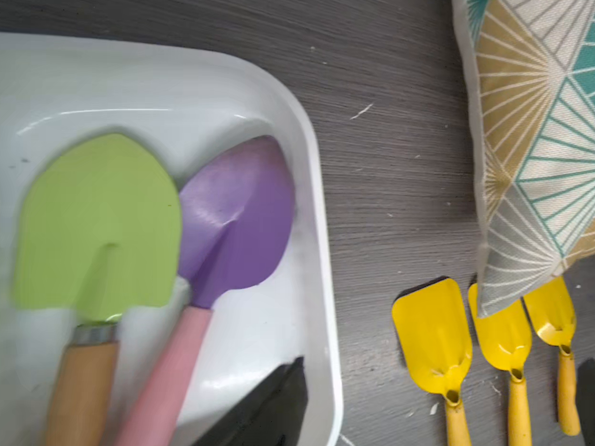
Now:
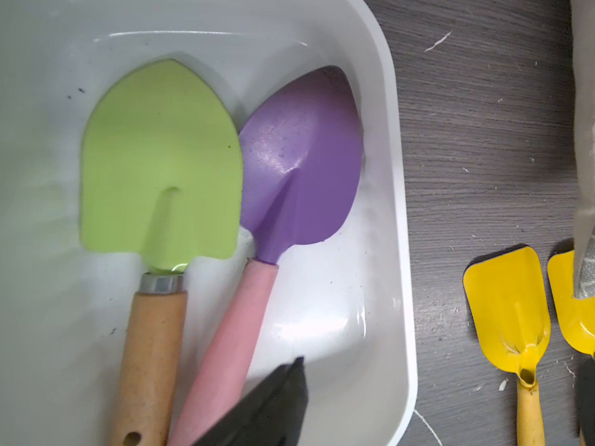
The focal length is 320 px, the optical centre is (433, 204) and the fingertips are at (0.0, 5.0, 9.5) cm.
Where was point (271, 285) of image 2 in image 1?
[206, 328]
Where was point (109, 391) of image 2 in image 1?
out of view
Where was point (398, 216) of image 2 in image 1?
[322, 258]
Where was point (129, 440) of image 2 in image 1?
out of view
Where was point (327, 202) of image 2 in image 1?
[261, 249]
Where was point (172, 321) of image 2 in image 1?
[103, 370]
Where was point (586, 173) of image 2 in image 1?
[481, 215]
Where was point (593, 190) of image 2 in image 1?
[485, 228]
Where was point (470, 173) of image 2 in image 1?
[394, 217]
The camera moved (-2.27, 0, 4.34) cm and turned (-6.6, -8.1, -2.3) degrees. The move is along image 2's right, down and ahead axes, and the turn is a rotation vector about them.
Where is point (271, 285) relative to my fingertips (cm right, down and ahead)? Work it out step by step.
Same point in image 1: (206, 328)
Lens distortion: small, but non-square pixels can throw off triangulation
Depth by eye ≈ 18.6 cm
Right of the camera ≈ -9.4 cm
Down from the camera ≈ 4.4 cm
Offset = (right, down, depth) - fingertips = (-9.4, 4.4, 18.6) - (0.0, 5.0, 9.5) = (-9.4, -0.6, 9.1) cm
Between the fingers? no
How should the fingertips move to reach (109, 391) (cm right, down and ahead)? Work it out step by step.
Same point in image 1: out of view, so can't triangulate
Depth by eye ≈ 16.5 cm
Right of the camera ≈ -16.8 cm
Down from the camera ≈ 9.1 cm
Offset = (right, down, depth) - fingertips = (-16.8, 9.1, 16.5) - (0.0, 5.0, 9.5) = (-16.8, 4.1, 7.0) cm
Between the fingers? no
